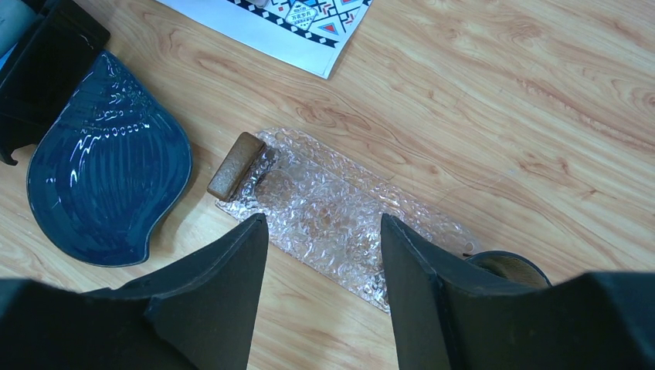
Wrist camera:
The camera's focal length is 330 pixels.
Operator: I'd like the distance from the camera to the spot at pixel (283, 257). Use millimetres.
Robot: The spot at pixel (283, 257) is at a depth of 343mm.
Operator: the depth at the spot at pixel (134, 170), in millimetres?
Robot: The camera sees the spot at pixel (134, 170) at a depth of 333mm.
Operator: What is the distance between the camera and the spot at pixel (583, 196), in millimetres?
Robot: The depth of the spot at pixel (583, 196) is 348mm.
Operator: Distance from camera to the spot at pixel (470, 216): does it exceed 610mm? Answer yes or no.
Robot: No.
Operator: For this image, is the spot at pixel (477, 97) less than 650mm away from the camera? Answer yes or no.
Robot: Yes.
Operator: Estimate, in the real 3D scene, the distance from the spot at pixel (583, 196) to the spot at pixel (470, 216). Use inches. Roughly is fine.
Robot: The segment joining the spot at pixel (583, 196) and the spot at pixel (470, 216) has a length of 5in.
